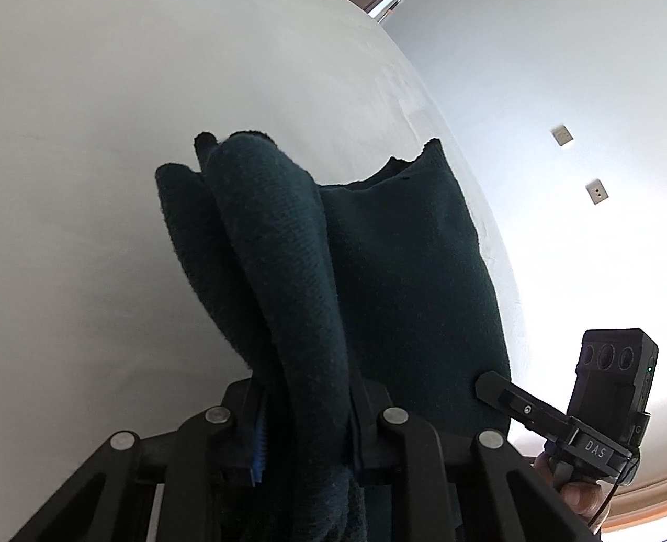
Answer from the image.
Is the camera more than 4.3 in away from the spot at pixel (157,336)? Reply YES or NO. YES
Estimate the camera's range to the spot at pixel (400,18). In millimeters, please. 1994 mm
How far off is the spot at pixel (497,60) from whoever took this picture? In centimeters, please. 140.6 cm
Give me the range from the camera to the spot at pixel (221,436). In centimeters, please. 6.6 cm
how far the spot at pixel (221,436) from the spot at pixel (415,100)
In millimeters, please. 918 mm
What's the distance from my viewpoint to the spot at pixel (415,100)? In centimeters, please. 78.1 cm
